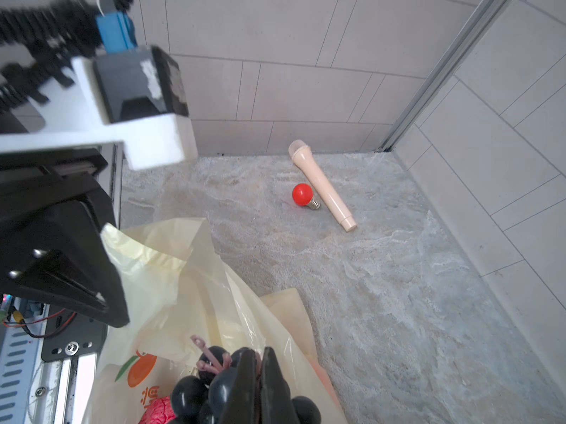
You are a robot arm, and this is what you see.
nearer the camera, the spot at pixel column 293, row 99 or the spot at pixel column 341, row 375: the spot at pixel column 341, row 375
distance camera to the spot at pixel column 289, row 296: 38.7 centimeters
more distant of the spot at pixel column 252, row 407 / the spot at pixel column 140, row 52: the spot at pixel column 140, row 52
camera range to the spot at pixel column 480, row 304: 52.3 centimeters
camera-to-spot at pixel column 376, row 401 distance: 36.7 centimeters
line length the spot at pixel column 480, row 304 to the spot at pixel column 376, row 401: 31.2 centimeters
direct distance the spot at pixel column 293, row 99–the spot at pixel column 252, row 407: 58.0 centimeters
